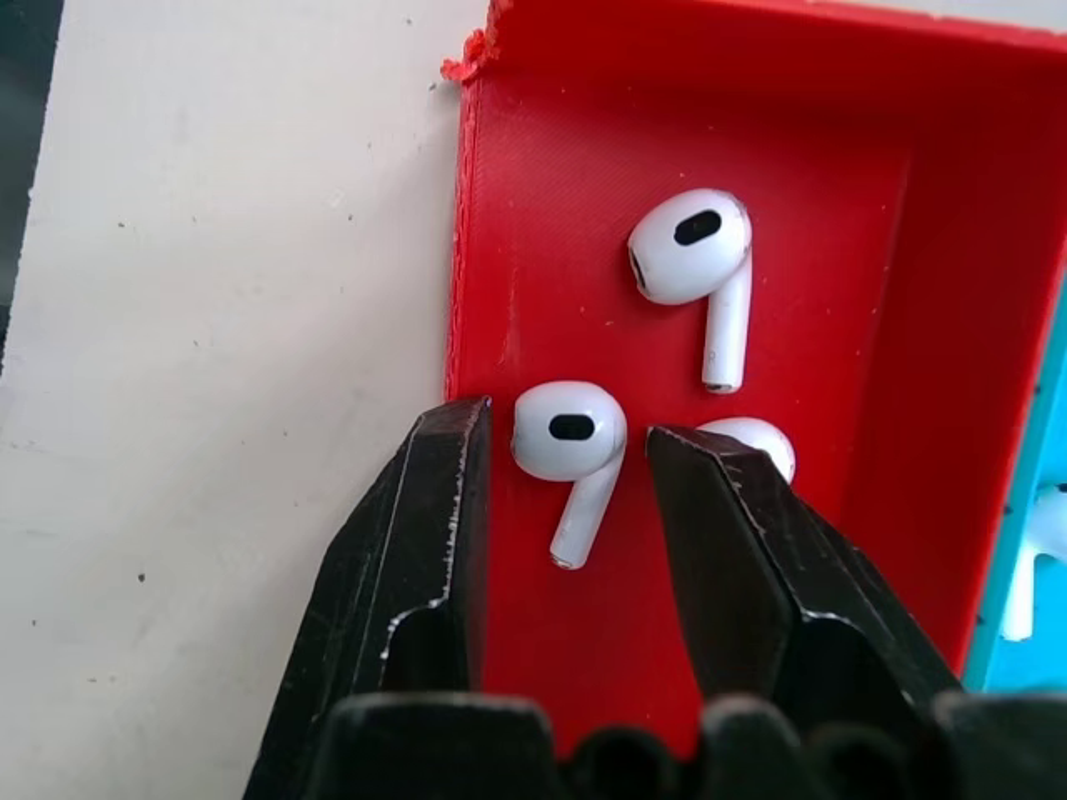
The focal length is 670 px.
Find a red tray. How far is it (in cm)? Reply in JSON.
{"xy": [891, 150], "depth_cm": 9.9}
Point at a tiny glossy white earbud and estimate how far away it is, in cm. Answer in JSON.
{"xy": [569, 437], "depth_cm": 9.4}
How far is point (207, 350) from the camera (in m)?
0.10
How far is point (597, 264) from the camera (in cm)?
10.1
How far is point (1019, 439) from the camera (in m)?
0.08
